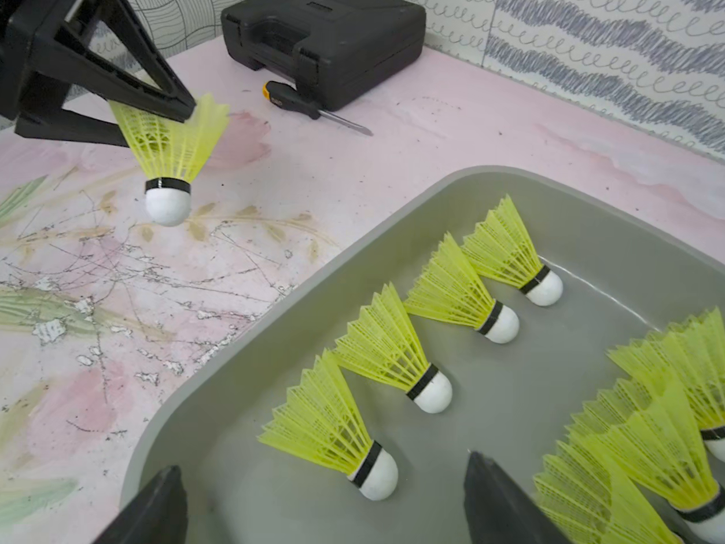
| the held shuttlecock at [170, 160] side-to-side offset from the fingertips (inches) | left 3.7 |
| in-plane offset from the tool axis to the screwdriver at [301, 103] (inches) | left 1.2 and up 1.5 |
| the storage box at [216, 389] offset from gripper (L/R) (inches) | left 2.5 |
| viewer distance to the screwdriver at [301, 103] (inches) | 18.7 |
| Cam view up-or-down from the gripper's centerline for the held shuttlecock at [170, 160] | up |
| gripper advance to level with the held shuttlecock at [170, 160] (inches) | 6.9 |
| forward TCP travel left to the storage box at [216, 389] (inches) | 4.3 |
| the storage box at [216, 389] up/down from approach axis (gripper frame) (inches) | down 3.0 |
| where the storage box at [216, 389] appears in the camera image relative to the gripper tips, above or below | above |
